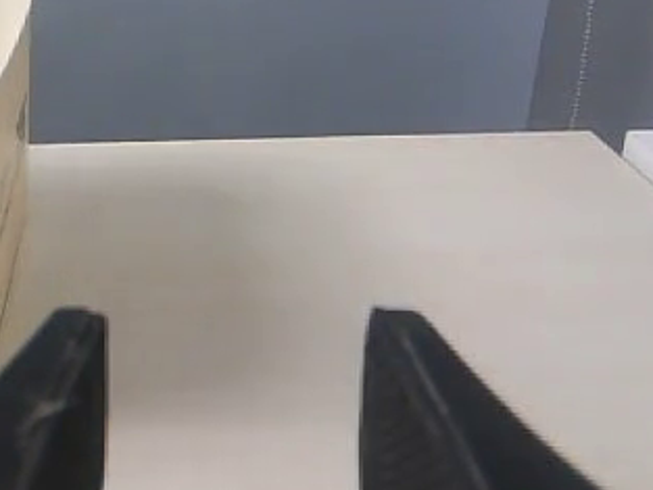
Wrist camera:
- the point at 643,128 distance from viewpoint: 103cm
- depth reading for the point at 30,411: 9cm
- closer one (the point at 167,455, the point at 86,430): the point at 86,430
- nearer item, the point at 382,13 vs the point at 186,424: the point at 186,424
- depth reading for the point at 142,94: 105cm
